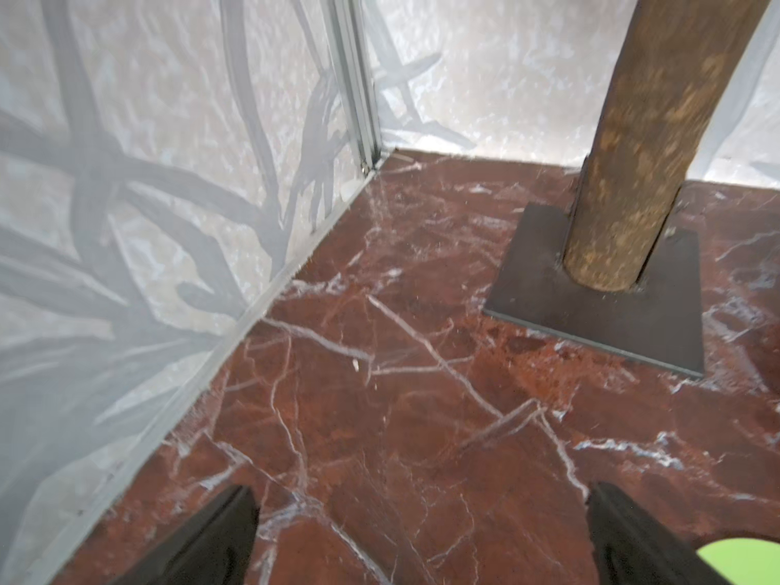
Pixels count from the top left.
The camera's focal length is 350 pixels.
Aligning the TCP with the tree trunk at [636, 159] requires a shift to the right.
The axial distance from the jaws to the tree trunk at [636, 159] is 14 centimeters.
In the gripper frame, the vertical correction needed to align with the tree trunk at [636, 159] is 7 centimeters up.
